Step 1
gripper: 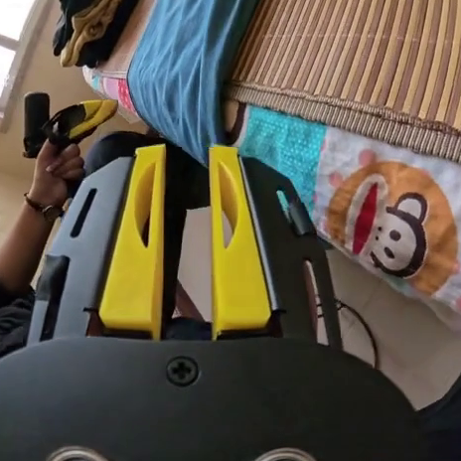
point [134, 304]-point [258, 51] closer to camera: Point [134, 304].
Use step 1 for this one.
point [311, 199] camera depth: 14 centimetres.
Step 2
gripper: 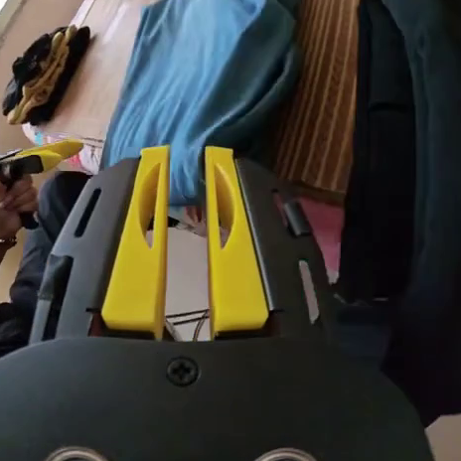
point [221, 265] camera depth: 8 centimetres.
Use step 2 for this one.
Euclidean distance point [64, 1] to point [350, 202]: 179 centimetres.
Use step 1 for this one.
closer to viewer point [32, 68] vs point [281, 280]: Point [281, 280].
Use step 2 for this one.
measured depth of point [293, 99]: 18 centimetres.
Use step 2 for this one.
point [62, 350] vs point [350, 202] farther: Point [350, 202].
